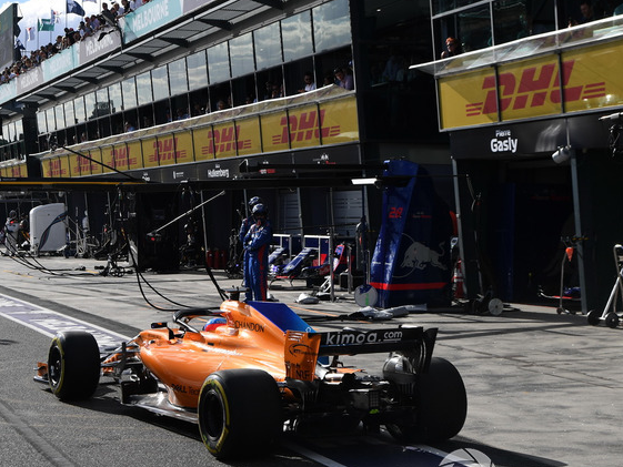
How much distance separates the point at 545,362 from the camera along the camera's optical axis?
11577mm

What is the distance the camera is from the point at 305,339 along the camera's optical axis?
689cm

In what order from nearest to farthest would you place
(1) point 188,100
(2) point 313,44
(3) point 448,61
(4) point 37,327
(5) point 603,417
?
(5) point 603,417 → (4) point 37,327 → (3) point 448,61 → (2) point 313,44 → (1) point 188,100

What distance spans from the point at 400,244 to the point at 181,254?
1624cm

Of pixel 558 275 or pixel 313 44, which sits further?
pixel 313 44

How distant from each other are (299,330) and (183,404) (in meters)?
1.18

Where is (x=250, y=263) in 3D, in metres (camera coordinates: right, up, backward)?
(-1.17, -0.57, -17.81)

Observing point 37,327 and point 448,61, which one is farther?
point 448,61

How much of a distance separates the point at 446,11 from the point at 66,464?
1412cm

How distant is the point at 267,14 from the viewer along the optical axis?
27.5 meters

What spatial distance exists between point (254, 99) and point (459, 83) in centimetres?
1082

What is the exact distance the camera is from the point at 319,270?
73.9 feet

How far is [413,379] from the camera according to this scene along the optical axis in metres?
7.16

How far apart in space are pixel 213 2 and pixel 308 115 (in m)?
6.26

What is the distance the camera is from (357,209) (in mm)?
26077

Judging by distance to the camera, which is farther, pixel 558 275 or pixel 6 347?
pixel 558 275

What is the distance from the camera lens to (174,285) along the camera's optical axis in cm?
2432

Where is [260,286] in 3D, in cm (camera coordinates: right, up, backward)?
(-97, -101, -1768)

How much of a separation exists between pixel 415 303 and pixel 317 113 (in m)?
8.72

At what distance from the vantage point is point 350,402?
7017 mm

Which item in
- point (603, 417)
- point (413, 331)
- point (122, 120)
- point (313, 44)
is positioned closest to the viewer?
point (413, 331)

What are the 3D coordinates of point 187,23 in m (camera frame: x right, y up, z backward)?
(-3.93, 6.64, -29.31)

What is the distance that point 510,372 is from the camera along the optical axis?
35.9 feet
